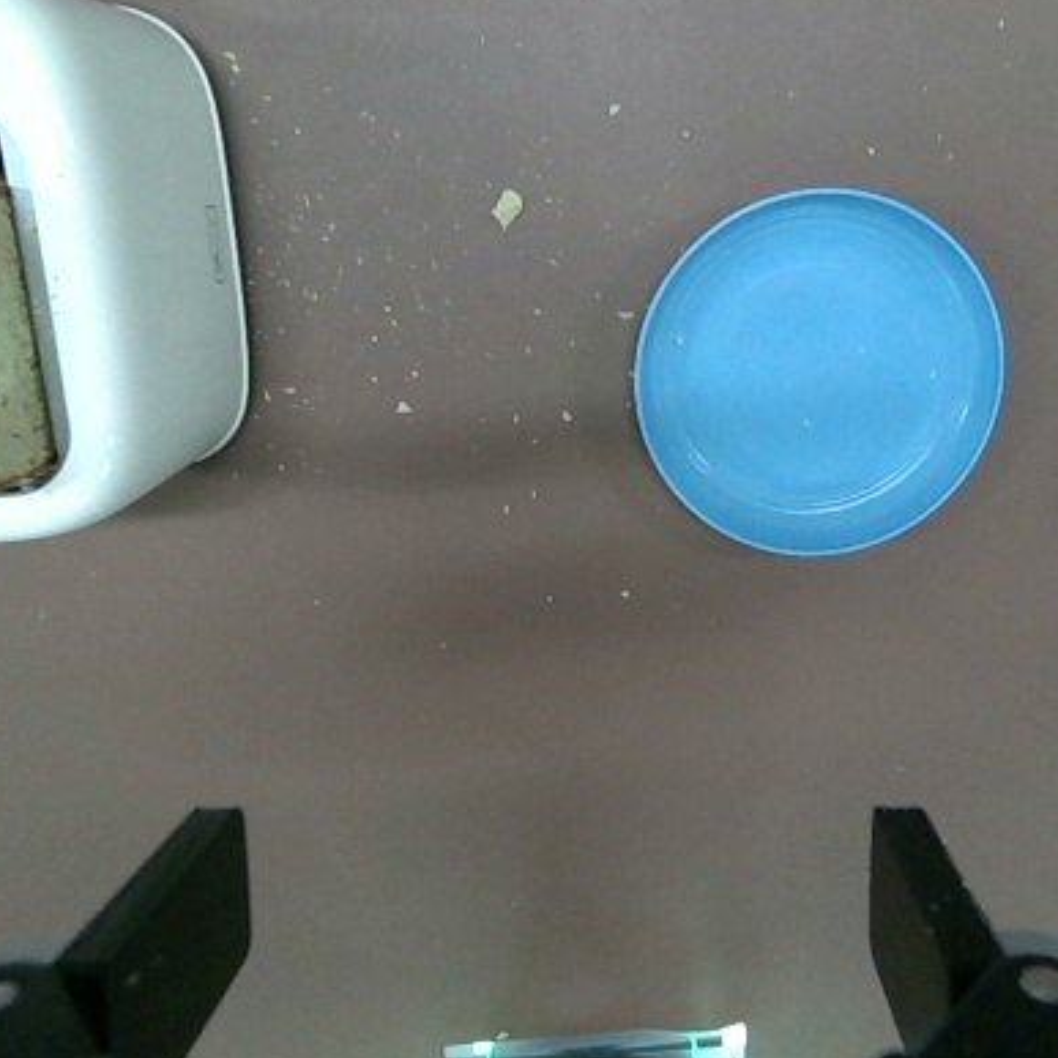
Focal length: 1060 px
### Is the width of the blue plate at [818, 378] shorter than 30 cm?
A. No
B. Yes
B.

### Keeping the camera still, which direction would the blue plate at [818, 378] have to move to be centred left-to-right in the image? Select left or right.
A. right
B. left
B.

